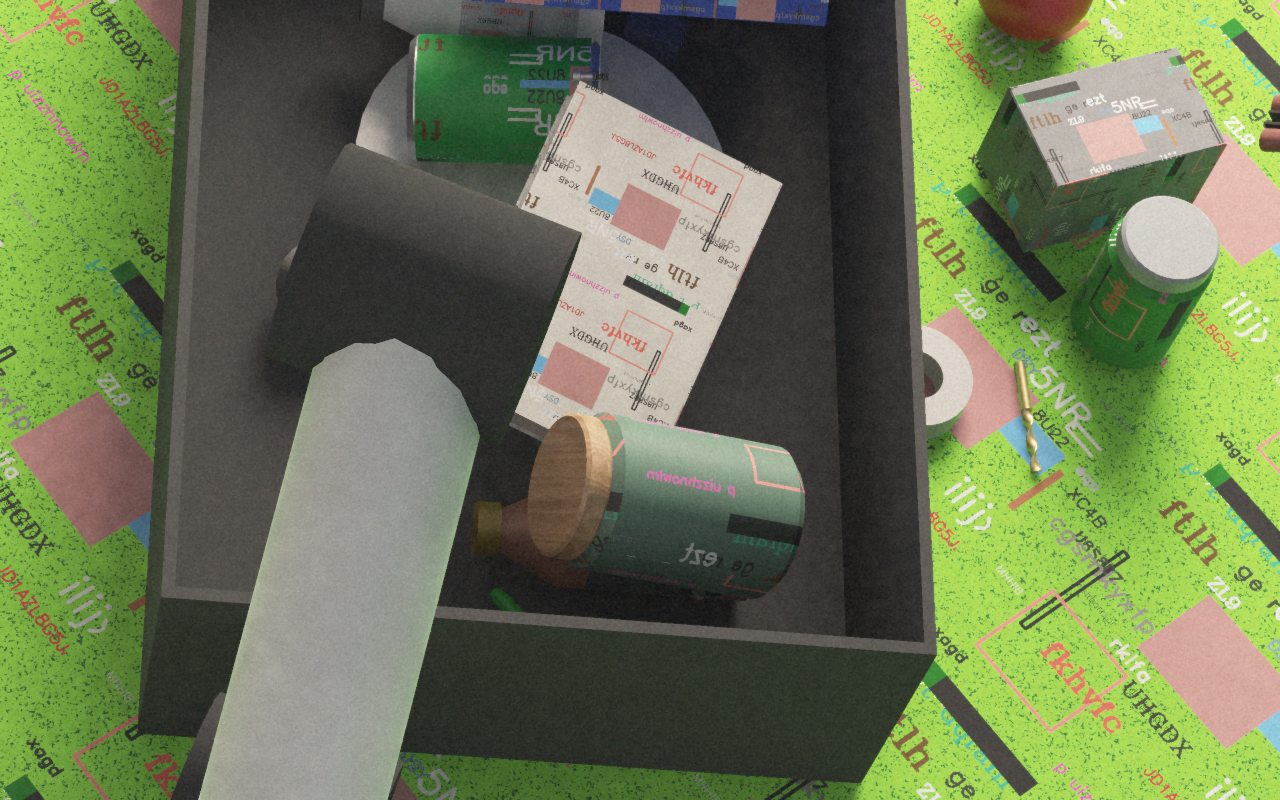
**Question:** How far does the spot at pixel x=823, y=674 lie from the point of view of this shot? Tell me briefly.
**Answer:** Depth: 2.02 m.

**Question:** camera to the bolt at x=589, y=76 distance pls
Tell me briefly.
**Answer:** Maybe 2.21 m.

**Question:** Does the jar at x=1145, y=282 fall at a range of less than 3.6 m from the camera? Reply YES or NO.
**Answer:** YES

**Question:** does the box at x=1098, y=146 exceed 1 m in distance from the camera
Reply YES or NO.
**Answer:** YES

